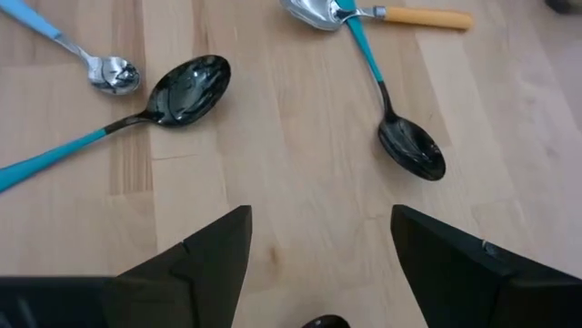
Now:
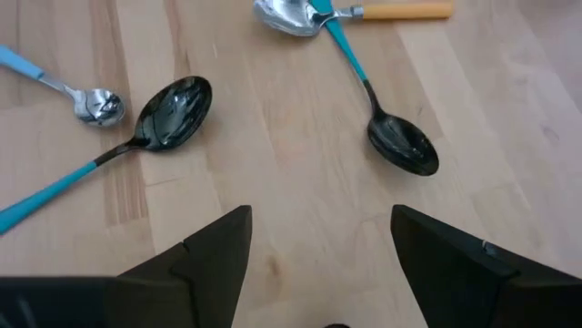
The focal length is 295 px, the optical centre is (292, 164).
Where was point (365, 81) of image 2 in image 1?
[380, 82]
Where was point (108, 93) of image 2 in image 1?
[125, 62]
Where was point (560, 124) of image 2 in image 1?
[563, 147]
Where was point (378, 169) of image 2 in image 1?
[385, 170]
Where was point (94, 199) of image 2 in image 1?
[99, 166]
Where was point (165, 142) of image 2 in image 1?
[178, 117]
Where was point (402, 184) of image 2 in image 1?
[406, 187]
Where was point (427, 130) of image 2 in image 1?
[436, 137]
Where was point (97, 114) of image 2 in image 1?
[113, 81]
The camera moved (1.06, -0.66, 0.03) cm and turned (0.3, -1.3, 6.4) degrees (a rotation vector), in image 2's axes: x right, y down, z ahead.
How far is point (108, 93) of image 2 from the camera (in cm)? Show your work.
Same point in image 1: (125, 62)
Lens distortion: small
With the camera's turn undone = (125, 62) rotated by (-0.3, 1.3, -6.4) degrees = (124, 84)
Shift in x = 124 - 108 = 16 px
Pixels from centre = 124 - 292 = -168 px
Depth = (focal length * move right - pixels from centre * move ahead) / shift = (295 * 1.06 - (-168) * 0.03) / 16 = (312.7 - (-5.04)) / 16 = 317.74 / 16 = 19.9 cm
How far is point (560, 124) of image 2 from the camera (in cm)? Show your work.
Same point in image 1: (563, 147)
Lens distortion: small
With the camera's turn undone = (563, 147) rotated by (-0.3, 1.3, -6.4) degrees = (572, 117)
Shift in x = 572 - 560 = 12 px
Pixels from centre = 572 - 292 = 280 px
Depth = (focal length * move right - pixels from centre * move ahead) / shift = (295 * 1.06 - 280 * 0.03) / 12 = (312.7 - 8.4) / 12 = 304.3 / 12 = 25.4 cm
